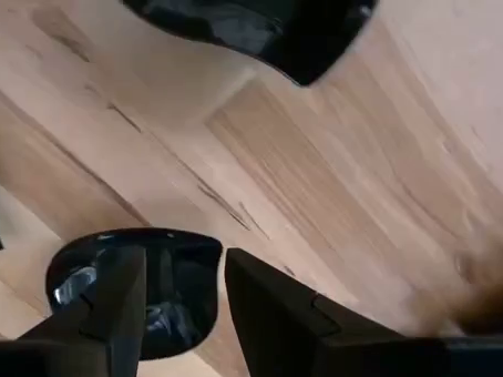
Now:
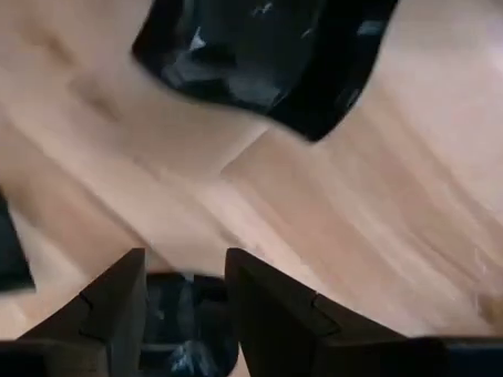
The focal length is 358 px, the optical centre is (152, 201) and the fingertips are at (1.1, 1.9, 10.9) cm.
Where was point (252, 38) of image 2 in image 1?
out of view
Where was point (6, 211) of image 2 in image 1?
out of view
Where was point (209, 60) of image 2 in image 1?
out of view
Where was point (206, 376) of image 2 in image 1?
[183, 337]
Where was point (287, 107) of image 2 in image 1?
[278, 48]
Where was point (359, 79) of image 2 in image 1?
[358, 18]
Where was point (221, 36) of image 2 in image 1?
out of view
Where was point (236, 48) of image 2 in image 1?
out of view
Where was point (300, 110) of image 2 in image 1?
[292, 52]
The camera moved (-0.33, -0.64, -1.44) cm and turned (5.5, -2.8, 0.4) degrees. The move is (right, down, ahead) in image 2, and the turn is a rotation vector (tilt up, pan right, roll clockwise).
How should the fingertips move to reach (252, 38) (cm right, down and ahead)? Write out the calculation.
Match in image 1: out of view, so can't triangulate
Estimated depth ≈ 13.5 cm
Right of the camera = (x - centre x) · depth / focal length = (252 - 152) · 13.5 / 358 = 3.8 cm
Down from the camera = (y - centre y) · depth / focal length = (38 - 201) · 13.5 / 358 = -6.1 cm
From the fingertips = (right, down, depth) - fingertips = (3.8, -6.1, 13.5) - (1.1, 1.9, 10.9) = (2.7, -8.0, 2.6) cm
Between the fingers? no
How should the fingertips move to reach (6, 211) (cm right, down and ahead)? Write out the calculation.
Match in image 1: out of view, so can't triangulate
Estimated depth ≈ 19.7 cm
Right of the camera = (x - centre x) · depth / focal length = (6 - 152) · 19.7 / 358 = -8.0 cm
Down from the camera = (y - centre y) · depth / focal length = (211 - 201) · 19.7 / 358 = 0.6 cm
From the fingertips = (right, down, depth) - fingertips = (-8.0, 0.6, 19.7) - (1.1, 1.9, 10.9) = (-9.1, -1.3, 8.8) cm
Between the fingers? no
